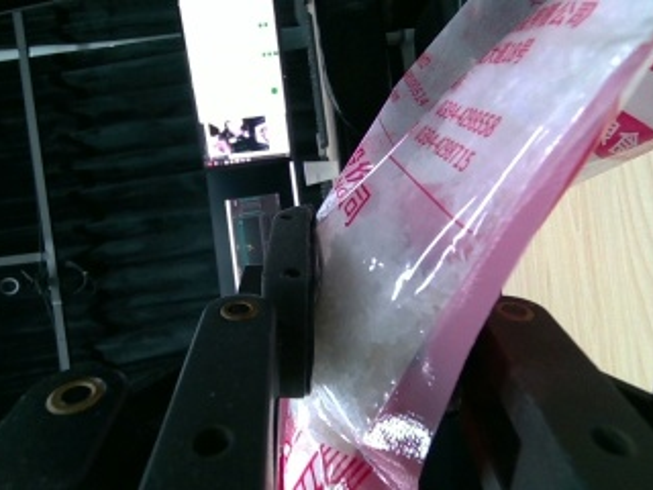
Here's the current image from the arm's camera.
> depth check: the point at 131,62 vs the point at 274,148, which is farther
the point at 131,62
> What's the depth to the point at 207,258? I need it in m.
2.18 metres
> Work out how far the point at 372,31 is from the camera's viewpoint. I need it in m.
1.18 metres
